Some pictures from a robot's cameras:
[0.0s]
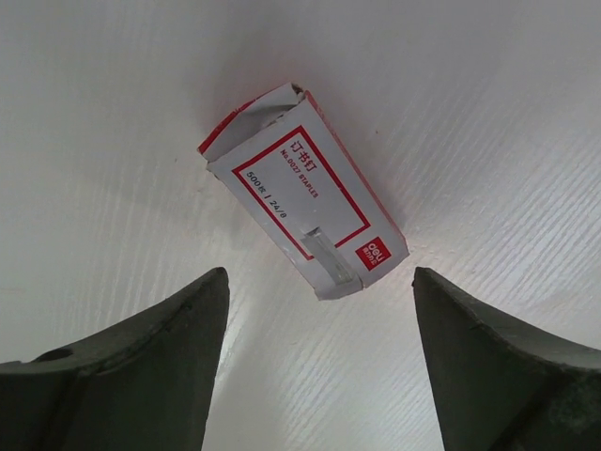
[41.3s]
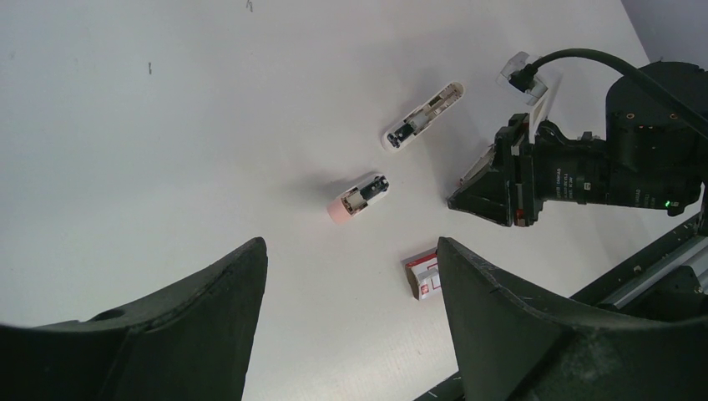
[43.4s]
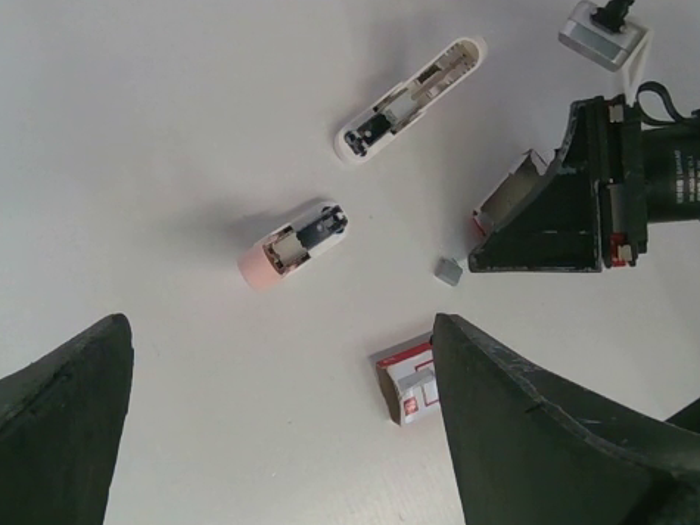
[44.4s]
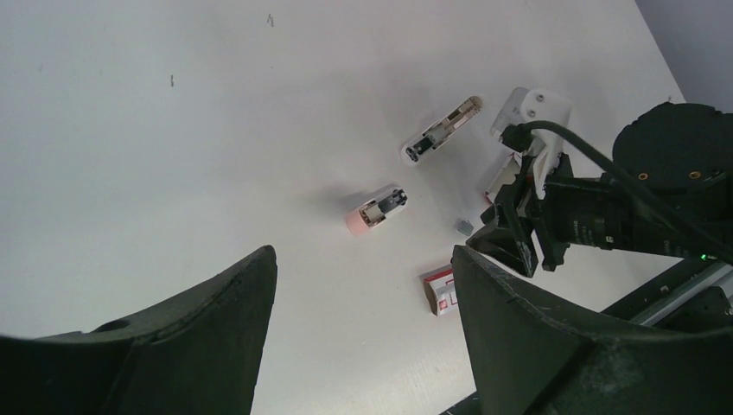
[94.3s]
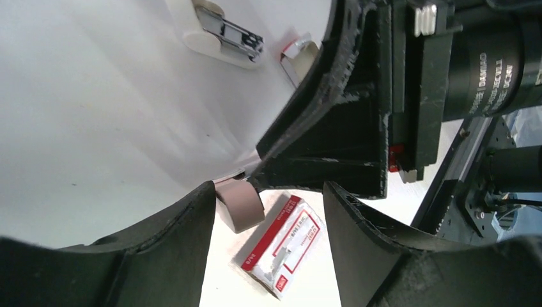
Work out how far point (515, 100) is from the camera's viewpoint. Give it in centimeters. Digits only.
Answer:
12.3
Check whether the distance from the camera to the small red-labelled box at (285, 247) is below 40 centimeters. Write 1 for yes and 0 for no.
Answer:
1
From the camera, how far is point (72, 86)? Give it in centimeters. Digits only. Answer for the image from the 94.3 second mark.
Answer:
16.3
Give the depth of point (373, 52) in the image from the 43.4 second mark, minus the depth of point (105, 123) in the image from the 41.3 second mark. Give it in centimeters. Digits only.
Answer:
11.5
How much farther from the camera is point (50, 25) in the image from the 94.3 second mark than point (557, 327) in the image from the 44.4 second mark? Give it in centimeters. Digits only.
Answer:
9.1
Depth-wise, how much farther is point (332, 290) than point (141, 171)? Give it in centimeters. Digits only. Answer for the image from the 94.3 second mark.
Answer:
6.7
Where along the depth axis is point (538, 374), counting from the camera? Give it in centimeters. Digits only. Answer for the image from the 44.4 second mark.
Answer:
7.5
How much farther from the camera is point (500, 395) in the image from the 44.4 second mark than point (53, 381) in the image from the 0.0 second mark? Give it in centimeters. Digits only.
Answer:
4.1
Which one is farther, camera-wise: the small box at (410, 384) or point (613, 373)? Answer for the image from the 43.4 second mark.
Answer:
point (613, 373)
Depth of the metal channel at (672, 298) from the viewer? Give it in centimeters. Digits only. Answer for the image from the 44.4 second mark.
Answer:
51.2
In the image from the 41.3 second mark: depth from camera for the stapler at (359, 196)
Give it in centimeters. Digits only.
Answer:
38.3
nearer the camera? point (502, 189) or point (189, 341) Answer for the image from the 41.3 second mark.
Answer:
point (189, 341)
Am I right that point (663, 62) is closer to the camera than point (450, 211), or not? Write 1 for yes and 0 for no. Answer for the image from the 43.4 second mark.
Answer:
0
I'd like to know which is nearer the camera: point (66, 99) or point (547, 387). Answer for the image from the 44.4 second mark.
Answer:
point (547, 387)
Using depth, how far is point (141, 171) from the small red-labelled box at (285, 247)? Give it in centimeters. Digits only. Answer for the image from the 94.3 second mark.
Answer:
11.3
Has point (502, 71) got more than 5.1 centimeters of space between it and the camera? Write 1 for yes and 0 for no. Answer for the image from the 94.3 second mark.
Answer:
1
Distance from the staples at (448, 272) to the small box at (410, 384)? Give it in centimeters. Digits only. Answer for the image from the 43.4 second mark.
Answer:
8.5
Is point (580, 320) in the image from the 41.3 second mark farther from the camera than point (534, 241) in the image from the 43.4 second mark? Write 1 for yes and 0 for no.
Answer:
0
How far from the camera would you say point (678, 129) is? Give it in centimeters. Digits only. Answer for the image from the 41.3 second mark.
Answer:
23.0
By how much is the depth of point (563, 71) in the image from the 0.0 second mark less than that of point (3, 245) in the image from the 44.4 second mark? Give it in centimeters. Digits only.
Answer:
17.7
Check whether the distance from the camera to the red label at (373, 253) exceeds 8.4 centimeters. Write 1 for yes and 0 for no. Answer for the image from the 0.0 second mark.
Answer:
1
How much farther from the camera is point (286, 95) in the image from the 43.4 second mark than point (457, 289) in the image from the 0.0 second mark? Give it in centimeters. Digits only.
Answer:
29.9
